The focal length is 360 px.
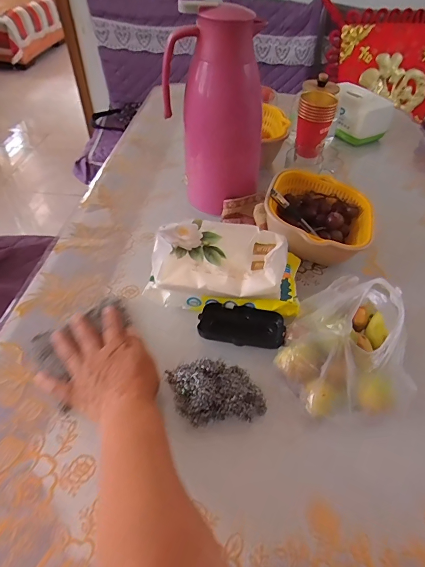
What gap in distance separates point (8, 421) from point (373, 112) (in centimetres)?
93.2

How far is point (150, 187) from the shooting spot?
2.351 feet

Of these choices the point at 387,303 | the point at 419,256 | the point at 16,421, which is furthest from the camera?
the point at 419,256

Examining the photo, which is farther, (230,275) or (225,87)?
(225,87)

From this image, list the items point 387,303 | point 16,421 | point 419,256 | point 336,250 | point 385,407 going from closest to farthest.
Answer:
point 387,303 → point 385,407 → point 16,421 → point 336,250 → point 419,256

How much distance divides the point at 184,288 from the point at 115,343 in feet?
0.340

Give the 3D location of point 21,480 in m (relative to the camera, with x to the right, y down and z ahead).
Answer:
(-0.182, 0.189, 0.382)

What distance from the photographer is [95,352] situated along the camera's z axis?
0.436 metres

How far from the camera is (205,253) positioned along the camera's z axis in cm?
46.4

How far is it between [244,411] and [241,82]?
46.5cm

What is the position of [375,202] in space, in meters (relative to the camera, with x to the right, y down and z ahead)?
(0.342, -0.169, 0.706)

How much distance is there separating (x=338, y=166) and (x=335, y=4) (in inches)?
36.27

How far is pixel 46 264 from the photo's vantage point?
57.5 cm

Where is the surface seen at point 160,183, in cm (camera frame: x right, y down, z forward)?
(-10.1, -20.5, 72.5)

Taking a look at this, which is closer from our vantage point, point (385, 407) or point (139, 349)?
point (385, 407)

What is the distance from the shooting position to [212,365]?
41.1cm

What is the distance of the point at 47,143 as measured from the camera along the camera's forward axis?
234.1 cm

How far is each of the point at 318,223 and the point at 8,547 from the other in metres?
0.530

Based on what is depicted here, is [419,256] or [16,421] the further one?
[419,256]

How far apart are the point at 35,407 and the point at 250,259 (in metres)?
0.296

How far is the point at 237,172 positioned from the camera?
650 millimetres

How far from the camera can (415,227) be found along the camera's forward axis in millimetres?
659

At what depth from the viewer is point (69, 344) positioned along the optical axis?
45.8cm
